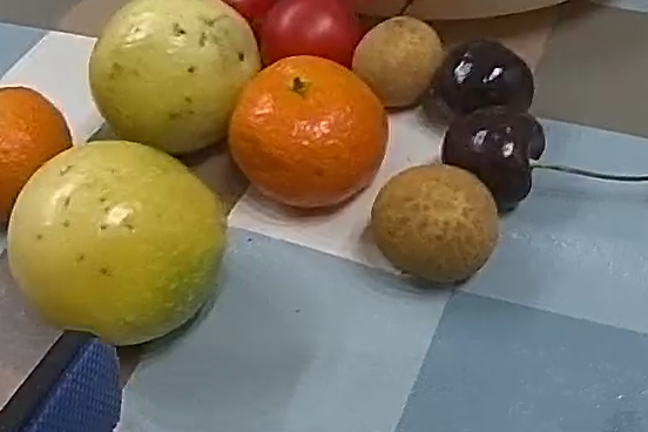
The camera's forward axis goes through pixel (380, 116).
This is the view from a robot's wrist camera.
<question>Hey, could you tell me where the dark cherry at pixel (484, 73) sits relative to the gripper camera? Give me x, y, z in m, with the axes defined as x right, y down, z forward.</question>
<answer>(0.020, -0.021, 0.218)</answer>
